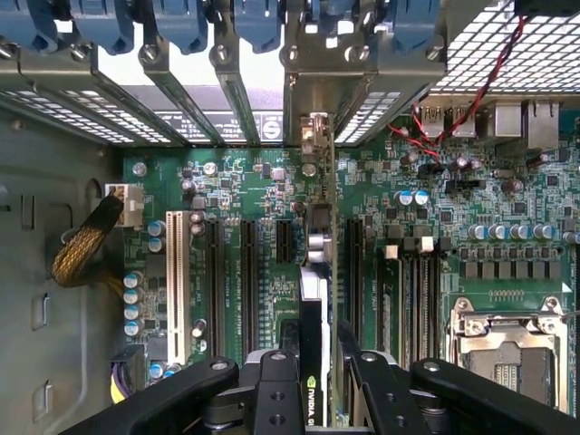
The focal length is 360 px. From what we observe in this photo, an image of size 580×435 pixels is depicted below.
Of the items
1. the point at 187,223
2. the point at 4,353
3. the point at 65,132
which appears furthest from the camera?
the point at 187,223

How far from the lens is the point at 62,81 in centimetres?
10.6

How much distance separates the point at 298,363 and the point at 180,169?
13.7 centimetres

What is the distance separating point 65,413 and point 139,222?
9.9 cm

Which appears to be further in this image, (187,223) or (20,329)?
(187,223)

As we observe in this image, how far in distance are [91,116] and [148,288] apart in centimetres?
10.4

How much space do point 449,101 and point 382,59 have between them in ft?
0.332

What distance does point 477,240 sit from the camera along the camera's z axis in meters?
0.215

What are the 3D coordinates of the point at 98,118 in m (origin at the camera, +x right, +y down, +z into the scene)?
(-0.079, -0.042, 0.146)

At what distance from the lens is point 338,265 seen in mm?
211

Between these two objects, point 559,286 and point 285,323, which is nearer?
point 285,323

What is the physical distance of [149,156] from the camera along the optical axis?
0.680 feet

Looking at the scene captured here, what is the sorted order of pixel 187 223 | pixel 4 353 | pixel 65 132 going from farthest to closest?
pixel 187 223 > pixel 65 132 > pixel 4 353

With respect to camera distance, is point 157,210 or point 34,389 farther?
point 157,210

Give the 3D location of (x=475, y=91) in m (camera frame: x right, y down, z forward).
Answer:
(0.089, -0.063, 0.172)

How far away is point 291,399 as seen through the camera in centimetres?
8.7

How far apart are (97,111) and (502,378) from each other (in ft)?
0.846

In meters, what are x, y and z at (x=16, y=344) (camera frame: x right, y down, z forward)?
(-0.106, 0.048, 0.137)

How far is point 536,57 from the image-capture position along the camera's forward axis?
5.41 inches

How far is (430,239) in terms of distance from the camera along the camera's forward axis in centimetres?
19.7

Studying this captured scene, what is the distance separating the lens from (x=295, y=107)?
0.140 m

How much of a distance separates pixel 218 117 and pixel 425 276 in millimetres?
147

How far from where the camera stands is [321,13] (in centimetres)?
9.6
